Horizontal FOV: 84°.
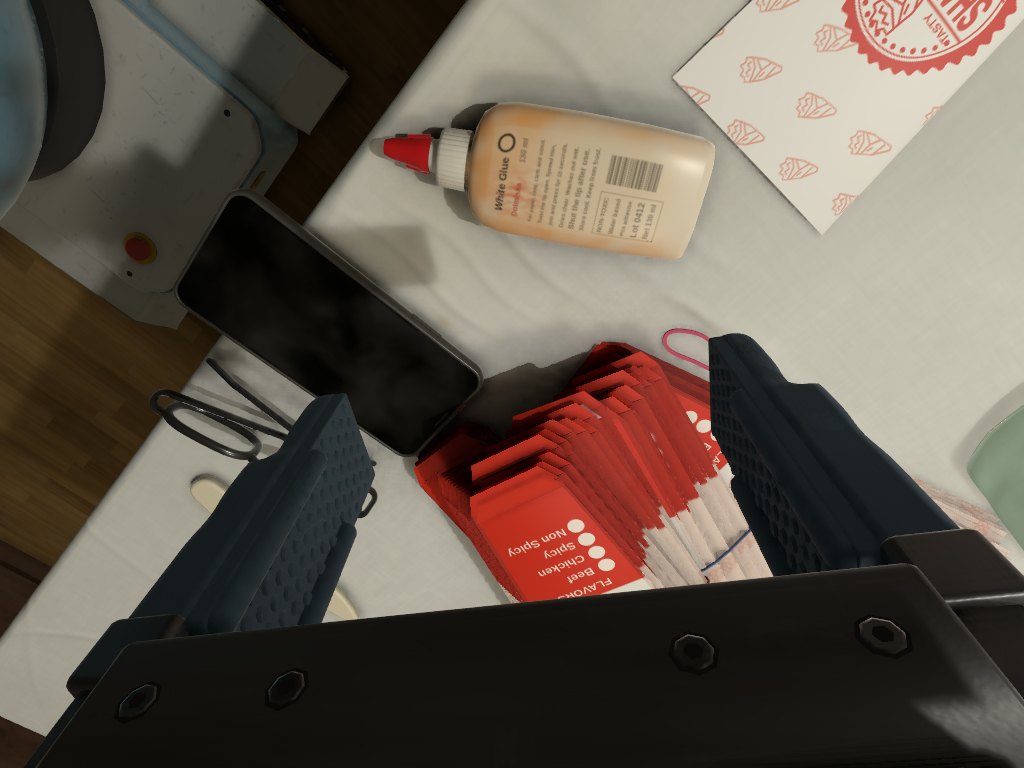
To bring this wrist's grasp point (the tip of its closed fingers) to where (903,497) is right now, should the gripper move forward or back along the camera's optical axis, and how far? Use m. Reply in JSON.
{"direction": "back", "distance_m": 0.072}

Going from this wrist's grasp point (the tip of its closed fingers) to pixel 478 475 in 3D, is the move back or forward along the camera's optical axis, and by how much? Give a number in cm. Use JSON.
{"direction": "forward", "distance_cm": 13.5}

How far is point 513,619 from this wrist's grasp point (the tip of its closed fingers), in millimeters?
92

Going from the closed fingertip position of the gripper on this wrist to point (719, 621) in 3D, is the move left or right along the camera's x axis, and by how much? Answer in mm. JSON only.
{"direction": "right", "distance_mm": 17}

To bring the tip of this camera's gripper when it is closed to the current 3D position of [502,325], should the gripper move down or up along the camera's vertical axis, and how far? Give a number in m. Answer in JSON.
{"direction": "up", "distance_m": 0.040}

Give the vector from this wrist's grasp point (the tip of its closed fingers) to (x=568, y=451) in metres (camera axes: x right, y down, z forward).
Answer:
(0.023, 0.026, 0.128)

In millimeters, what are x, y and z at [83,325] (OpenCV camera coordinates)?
(-852, -116, 1123)

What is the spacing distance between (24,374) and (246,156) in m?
0.833

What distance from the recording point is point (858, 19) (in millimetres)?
240

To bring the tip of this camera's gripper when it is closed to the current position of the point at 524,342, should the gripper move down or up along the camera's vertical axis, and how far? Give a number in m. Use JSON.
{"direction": "up", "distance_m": 0.031}

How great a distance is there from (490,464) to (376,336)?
95mm

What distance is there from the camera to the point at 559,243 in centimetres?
27.0

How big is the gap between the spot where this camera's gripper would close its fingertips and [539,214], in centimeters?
13.5

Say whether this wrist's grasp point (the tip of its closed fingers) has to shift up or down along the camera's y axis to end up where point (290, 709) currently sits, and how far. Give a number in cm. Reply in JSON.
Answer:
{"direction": "down", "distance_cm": 2.7}

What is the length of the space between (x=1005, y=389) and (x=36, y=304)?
57.17 inches

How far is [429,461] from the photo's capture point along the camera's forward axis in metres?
0.337

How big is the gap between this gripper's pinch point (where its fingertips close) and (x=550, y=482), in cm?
12.9

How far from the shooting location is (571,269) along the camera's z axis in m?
0.297

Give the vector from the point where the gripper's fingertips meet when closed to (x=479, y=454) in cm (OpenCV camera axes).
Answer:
(-2.2, 3.0, 14.9)

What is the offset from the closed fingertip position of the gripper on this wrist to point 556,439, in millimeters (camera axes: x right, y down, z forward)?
(17, 20, 127)
